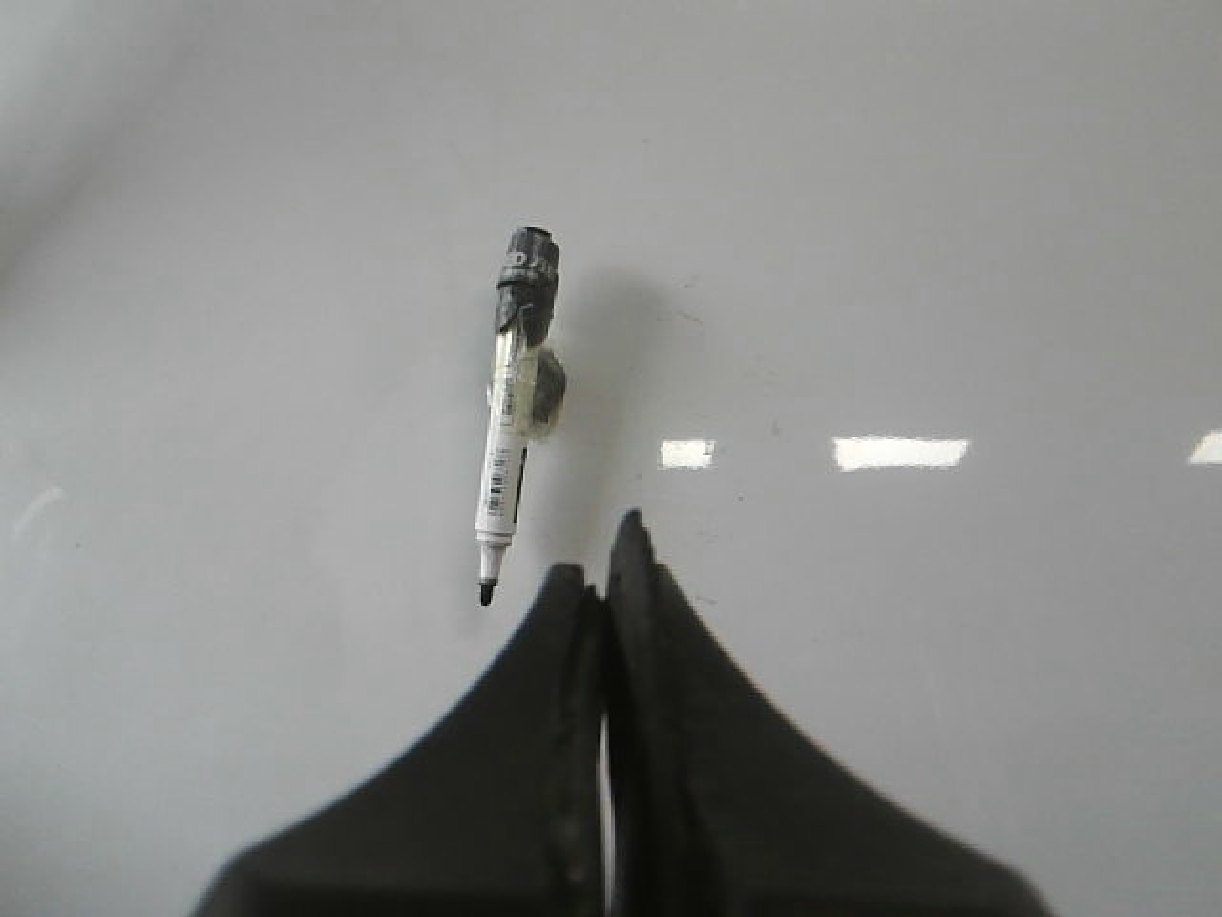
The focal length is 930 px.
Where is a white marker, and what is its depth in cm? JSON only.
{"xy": [512, 428], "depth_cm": 32.4}
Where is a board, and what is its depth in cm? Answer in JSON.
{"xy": [955, 230], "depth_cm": 36.9}
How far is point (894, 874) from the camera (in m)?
0.059
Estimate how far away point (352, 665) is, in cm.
34.1
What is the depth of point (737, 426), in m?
0.356
